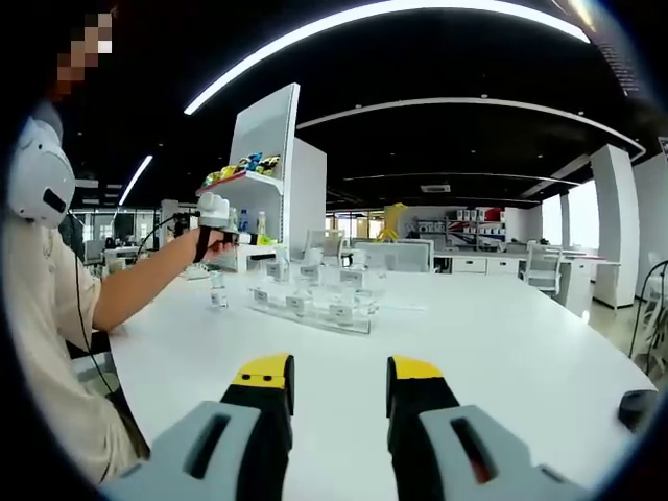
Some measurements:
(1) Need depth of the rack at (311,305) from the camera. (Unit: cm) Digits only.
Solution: 46.2
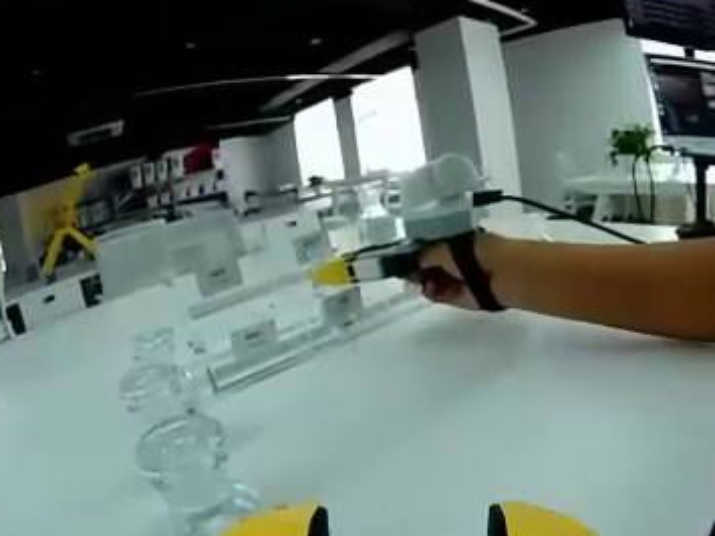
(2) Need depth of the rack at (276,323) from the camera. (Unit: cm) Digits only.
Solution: 43.0
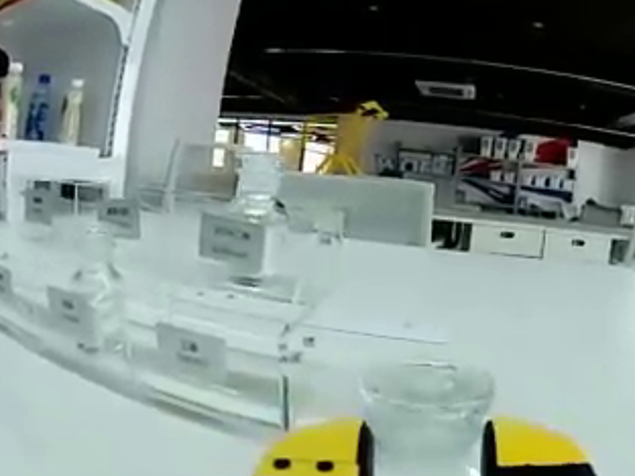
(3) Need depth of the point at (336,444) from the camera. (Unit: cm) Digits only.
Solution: 9.6
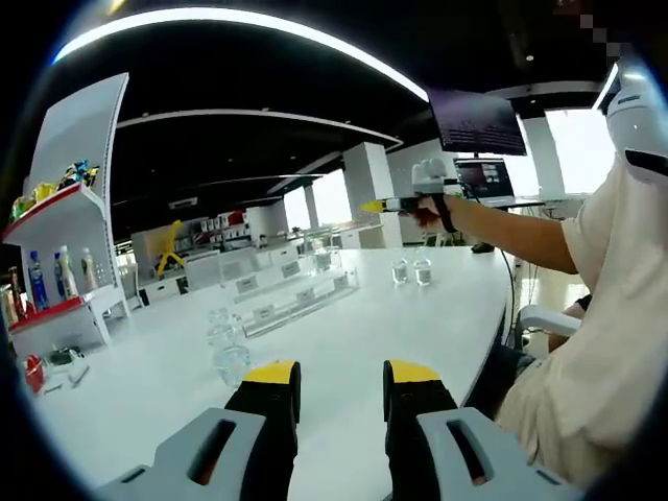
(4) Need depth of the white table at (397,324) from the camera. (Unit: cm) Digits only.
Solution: 37.1
